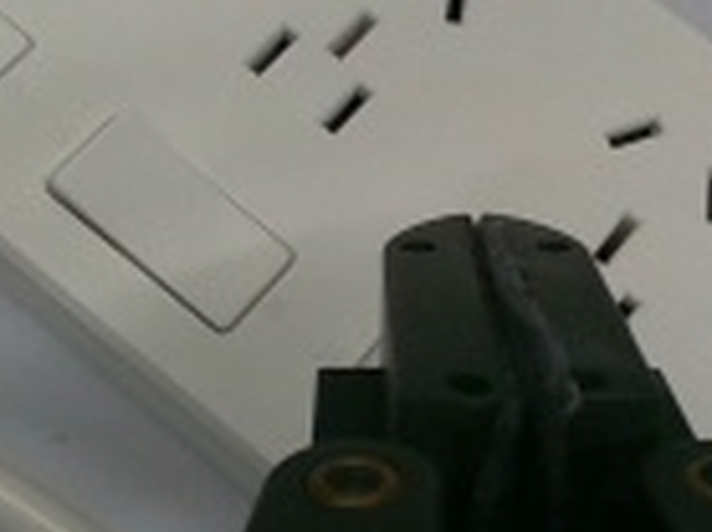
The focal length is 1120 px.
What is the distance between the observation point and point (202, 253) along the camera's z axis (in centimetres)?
13.7

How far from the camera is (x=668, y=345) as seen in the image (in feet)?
0.447

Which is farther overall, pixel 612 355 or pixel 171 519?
pixel 171 519

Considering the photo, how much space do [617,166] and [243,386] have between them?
0.184ft

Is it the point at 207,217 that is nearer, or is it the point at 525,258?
the point at 525,258

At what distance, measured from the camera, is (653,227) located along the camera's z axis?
0.465 feet

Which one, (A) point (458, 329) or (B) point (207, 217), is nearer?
(A) point (458, 329)

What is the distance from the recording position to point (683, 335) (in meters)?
0.137

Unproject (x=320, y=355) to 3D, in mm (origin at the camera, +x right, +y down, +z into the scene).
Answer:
(-4, 11, 133)

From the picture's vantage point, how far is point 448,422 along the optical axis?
8.4 centimetres

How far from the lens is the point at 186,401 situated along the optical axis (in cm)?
13.2

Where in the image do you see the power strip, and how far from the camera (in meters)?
(391, 74), 0.147 meters

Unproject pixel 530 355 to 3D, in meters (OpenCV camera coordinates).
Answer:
(0.014, 0.007, 0.090)

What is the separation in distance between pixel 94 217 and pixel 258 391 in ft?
0.097

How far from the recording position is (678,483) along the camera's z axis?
0.245ft

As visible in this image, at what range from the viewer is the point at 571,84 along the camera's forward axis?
14.9cm

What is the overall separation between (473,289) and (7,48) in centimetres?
7.7
